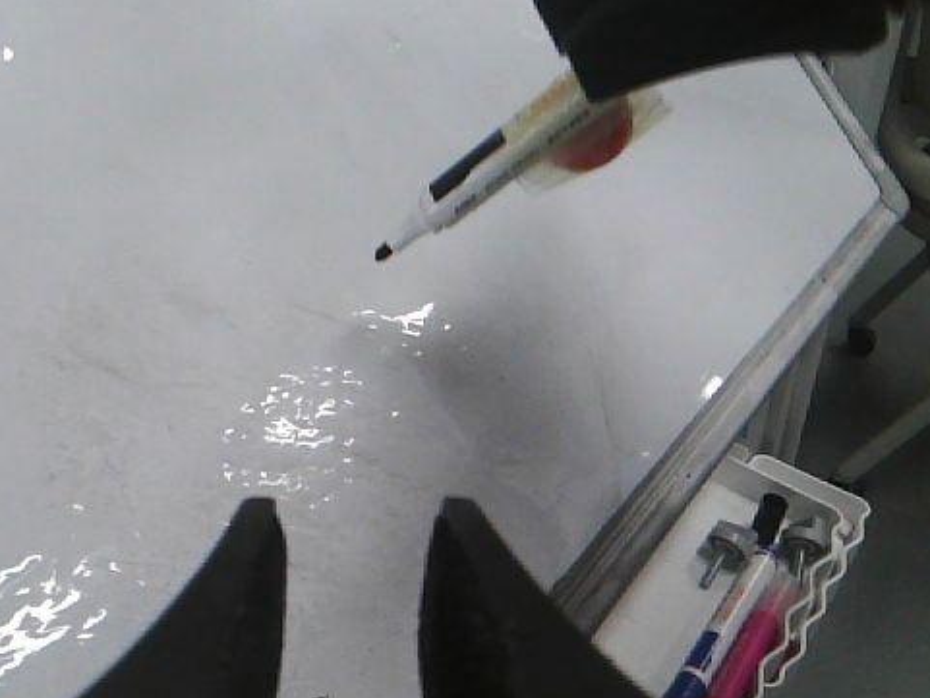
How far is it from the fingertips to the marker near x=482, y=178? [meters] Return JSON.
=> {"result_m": 0.191}
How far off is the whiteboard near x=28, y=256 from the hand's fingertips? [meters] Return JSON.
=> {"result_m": 0.197}
